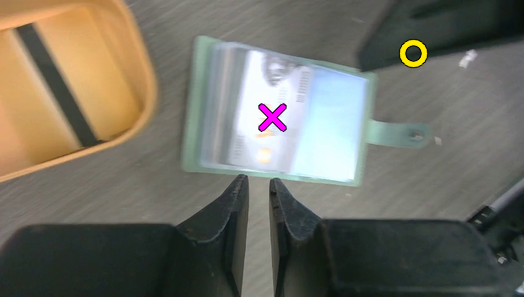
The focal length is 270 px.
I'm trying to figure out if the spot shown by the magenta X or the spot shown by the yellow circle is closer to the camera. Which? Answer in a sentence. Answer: The nearer one is the spot shown by the yellow circle.
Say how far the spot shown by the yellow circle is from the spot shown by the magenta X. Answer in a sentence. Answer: The distance is about 10.1 cm.
